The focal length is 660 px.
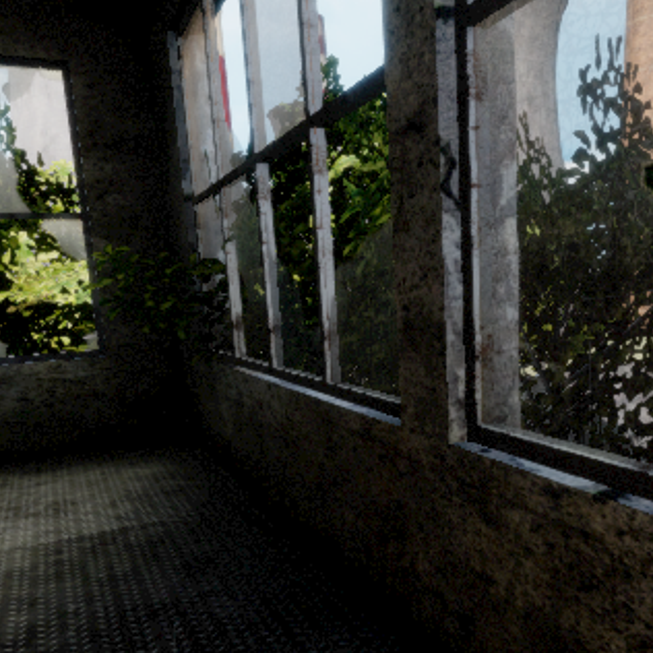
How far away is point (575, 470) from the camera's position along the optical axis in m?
1.71

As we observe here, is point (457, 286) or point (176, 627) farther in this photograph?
point (176, 627)

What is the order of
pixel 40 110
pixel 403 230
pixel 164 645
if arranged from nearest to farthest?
pixel 403 230, pixel 164 645, pixel 40 110

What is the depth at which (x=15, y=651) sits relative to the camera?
2806 millimetres

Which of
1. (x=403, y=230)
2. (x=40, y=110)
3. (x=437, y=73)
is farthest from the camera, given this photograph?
(x=40, y=110)

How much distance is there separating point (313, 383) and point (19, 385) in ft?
12.9

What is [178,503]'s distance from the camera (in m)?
4.73

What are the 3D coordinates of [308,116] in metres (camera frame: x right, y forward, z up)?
(-0.06, 3.33, 0.97)

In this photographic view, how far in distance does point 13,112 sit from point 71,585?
267ft

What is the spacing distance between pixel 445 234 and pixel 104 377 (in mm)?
5207

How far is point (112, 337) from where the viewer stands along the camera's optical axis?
21.9ft

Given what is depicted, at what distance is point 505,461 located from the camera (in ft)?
6.27

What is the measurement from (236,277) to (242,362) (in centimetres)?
64

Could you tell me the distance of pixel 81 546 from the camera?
158 inches

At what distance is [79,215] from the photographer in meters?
6.63

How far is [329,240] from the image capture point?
3374mm

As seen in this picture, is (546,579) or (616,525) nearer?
(616,525)

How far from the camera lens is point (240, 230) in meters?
5.06

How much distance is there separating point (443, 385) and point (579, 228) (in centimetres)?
453

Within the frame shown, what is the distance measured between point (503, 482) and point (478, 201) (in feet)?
2.90

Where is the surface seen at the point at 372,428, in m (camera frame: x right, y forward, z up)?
(0.20, 2.75, -0.44)

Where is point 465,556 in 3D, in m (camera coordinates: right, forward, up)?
(0.48, 2.13, -0.79)

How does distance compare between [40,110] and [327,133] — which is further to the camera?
[40,110]
